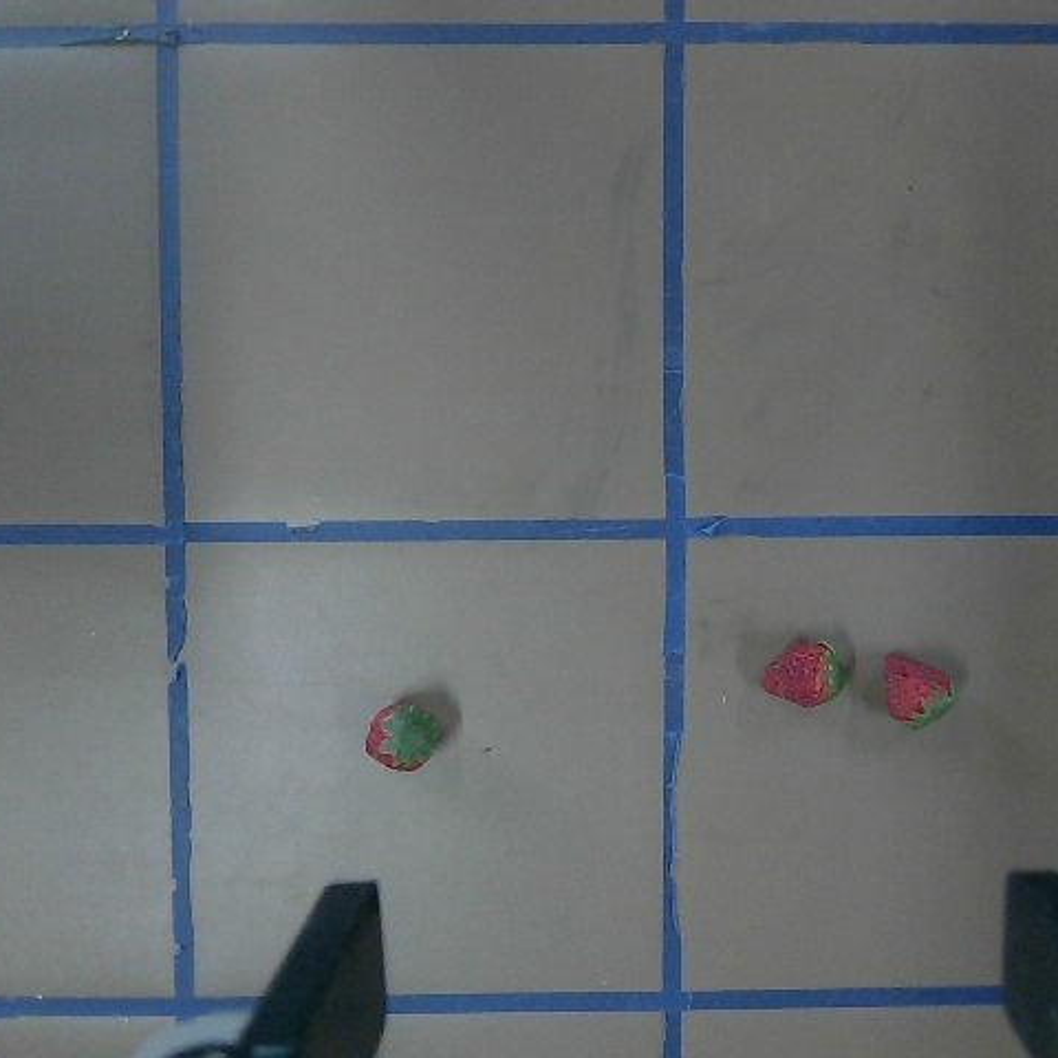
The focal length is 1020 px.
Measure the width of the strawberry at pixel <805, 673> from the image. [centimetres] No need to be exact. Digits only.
3

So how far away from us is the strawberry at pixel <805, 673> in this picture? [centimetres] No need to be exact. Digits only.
48

